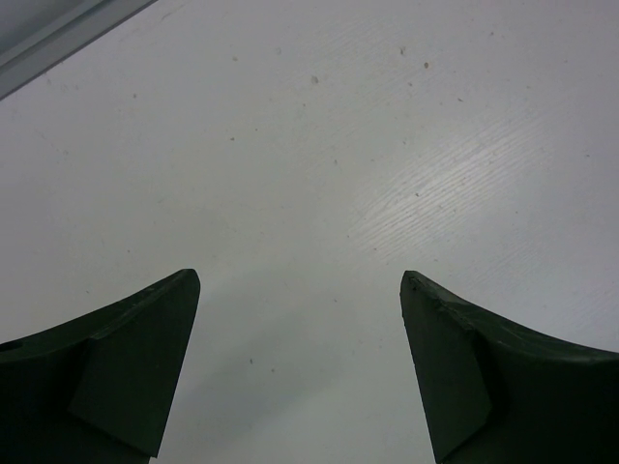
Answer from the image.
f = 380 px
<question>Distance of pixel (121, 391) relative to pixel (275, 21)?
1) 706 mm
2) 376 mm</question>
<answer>2</answer>
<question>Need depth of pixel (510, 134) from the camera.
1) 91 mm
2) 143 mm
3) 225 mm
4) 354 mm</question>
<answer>4</answer>
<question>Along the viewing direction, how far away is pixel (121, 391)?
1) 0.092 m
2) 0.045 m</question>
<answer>1</answer>
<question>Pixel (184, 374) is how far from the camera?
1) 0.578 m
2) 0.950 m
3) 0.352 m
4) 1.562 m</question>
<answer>3</answer>
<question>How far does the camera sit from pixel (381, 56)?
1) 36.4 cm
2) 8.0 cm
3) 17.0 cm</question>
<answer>1</answer>
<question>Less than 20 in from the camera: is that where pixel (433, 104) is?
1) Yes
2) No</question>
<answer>1</answer>
